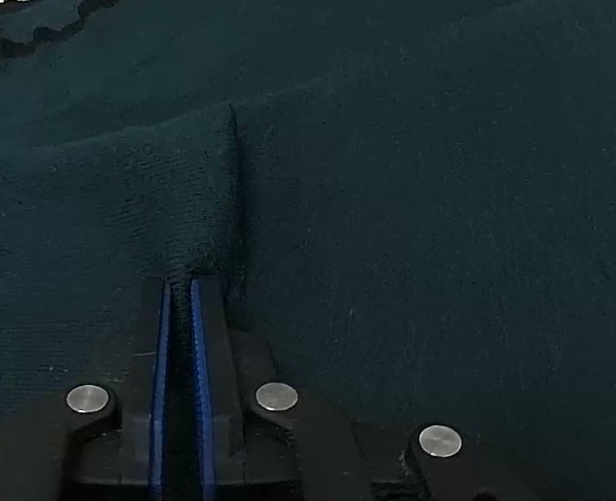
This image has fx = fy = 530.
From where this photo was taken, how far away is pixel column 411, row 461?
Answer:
Roughly 7.7cm from the viewpoint.
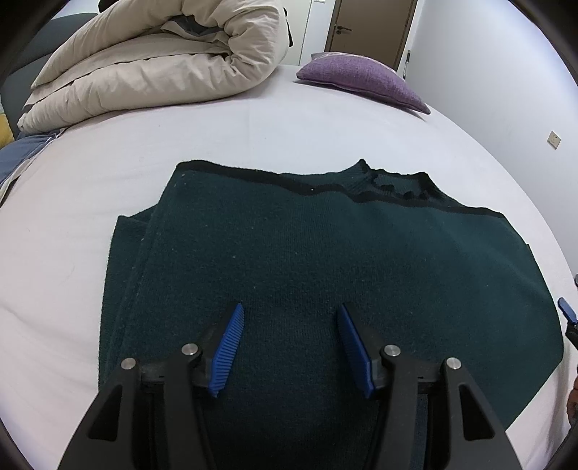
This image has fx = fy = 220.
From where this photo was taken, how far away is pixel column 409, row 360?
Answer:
Roughly 6.4cm from the viewpoint.
